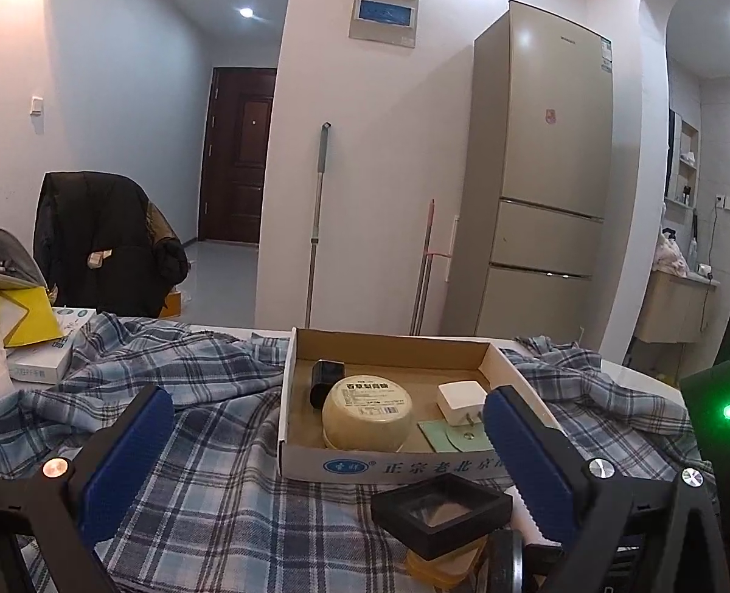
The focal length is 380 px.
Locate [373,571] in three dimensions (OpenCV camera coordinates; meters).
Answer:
(0.009, 0.167, 0.183)

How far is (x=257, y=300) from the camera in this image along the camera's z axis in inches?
71.01

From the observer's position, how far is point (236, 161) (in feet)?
13.000

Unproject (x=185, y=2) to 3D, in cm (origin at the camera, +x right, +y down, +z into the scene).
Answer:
(-150.2, -257.7, 222.5)

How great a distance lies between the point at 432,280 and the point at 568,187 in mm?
812

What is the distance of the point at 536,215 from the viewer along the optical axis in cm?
130.1

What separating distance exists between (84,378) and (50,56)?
2055 mm

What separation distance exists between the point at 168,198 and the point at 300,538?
367.1cm

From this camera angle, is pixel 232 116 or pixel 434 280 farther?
pixel 232 116

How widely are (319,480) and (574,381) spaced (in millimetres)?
318

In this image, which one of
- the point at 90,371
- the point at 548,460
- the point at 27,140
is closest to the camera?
the point at 548,460

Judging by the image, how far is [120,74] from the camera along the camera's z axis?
1.851m

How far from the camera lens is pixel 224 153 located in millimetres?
3928

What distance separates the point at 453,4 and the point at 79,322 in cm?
201.9

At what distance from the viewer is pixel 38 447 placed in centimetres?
17.9

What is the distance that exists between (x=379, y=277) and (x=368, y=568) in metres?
1.642

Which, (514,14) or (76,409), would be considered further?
(514,14)

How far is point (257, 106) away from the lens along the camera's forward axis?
12.413ft

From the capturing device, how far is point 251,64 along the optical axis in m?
3.620

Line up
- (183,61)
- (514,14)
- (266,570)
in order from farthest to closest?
(183,61) > (514,14) > (266,570)

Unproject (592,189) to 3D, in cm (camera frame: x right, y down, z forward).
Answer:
(94.1, -41.8, 127.7)

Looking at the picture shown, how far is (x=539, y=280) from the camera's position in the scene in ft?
4.538

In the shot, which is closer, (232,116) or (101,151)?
(101,151)
